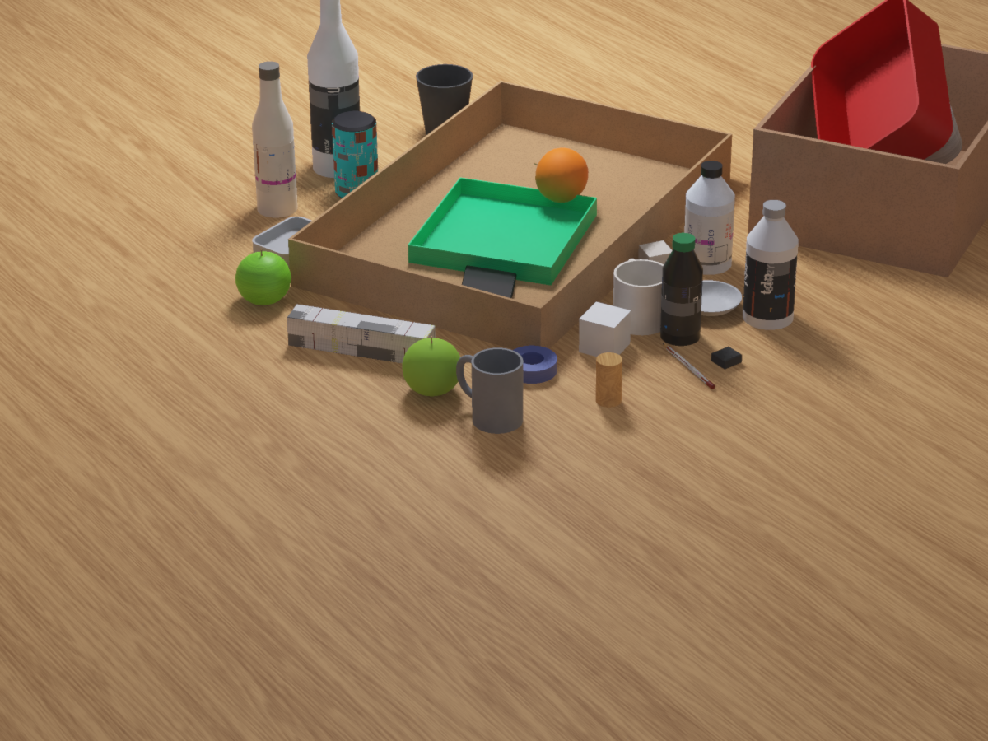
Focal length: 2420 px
the bin located at (884, 83) vs the mug located at (494, 389) closest: mug
nearer of the can located at (353, 150) and pixel (899, 725): pixel (899, 725)
pixel (353, 222) depth estimate (feet): 11.5
pixel (590, 602) distance from lens (feet): 9.1
measured depth of pixel (815, 703) (feet): 8.6
pixel (81, 369)/pixel (517, 144) farther from lens: pixel (517, 144)
depth at pixel (909, 11) (feet): 11.5
true distance pixel (81, 369) to the mug located at (494, 389) (feet): 1.9
